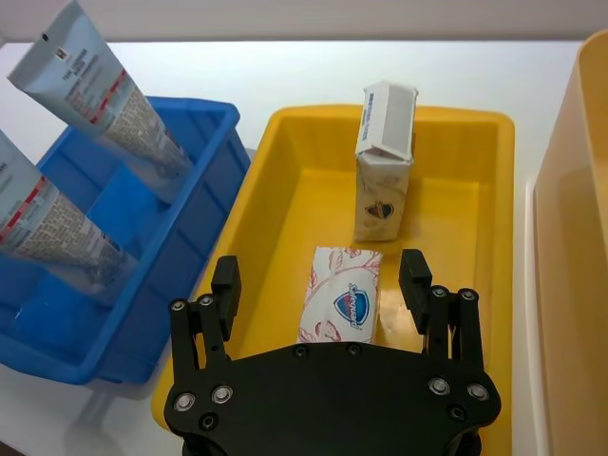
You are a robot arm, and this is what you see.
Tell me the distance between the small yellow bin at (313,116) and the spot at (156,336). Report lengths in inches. Estimated: 8.4 inches.
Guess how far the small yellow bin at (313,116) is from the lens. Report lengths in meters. Its depth is about 0.304 meters.
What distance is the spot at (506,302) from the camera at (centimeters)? The spot at (506,302) sits about 19.6 centimeters away.
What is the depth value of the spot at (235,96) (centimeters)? About 45.5 centimeters.
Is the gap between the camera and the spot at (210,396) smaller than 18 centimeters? yes
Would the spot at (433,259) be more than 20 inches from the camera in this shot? no
